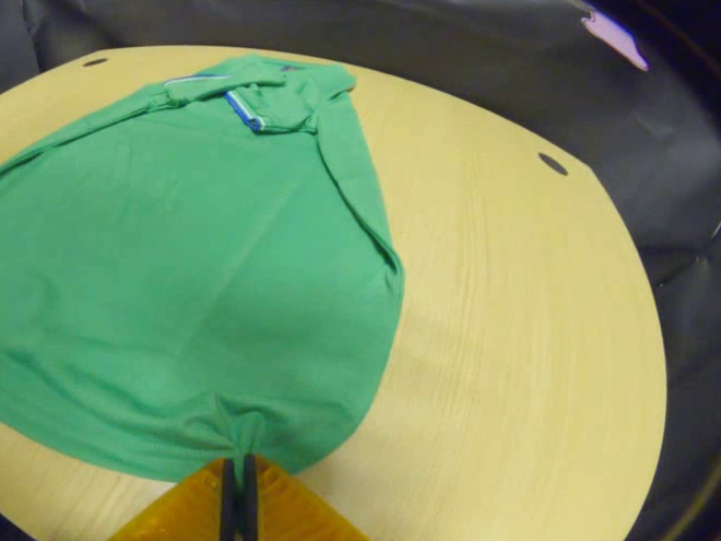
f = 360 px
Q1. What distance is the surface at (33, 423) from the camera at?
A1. Approx. 9.2 centimetres.

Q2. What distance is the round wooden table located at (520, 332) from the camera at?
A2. Approx. 20.8 centimetres.

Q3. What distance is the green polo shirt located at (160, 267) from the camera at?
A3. Approx. 16.9 centimetres.

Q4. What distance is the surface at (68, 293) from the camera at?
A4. Approx. 14.1 centimetres.

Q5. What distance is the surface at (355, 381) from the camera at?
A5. Approx. 15.7 centimetres.

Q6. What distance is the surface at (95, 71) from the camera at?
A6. Approx. 39.6 centimetres.

